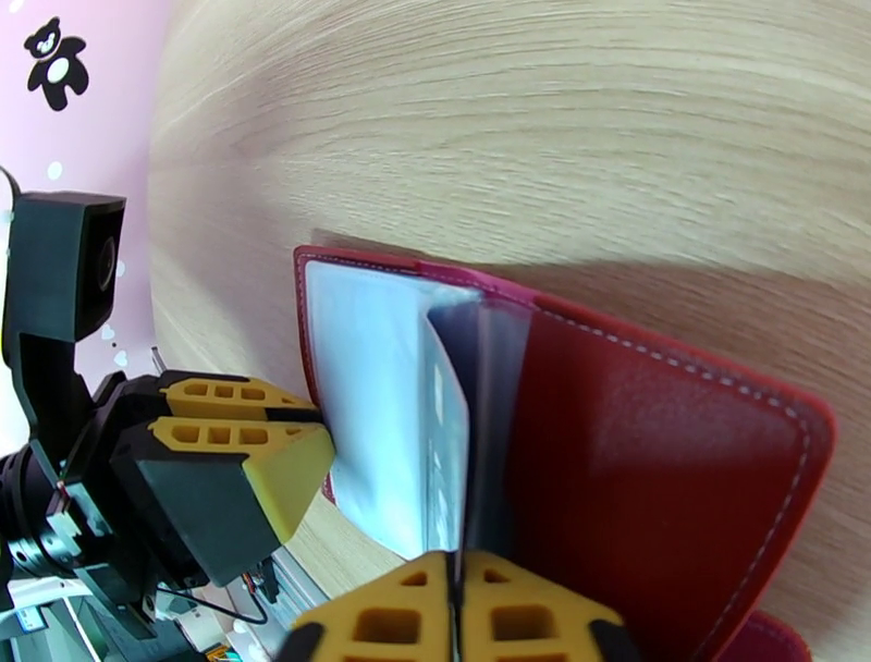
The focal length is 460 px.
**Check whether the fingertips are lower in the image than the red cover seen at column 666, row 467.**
Yes.

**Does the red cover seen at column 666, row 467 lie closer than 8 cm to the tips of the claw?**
Yes.

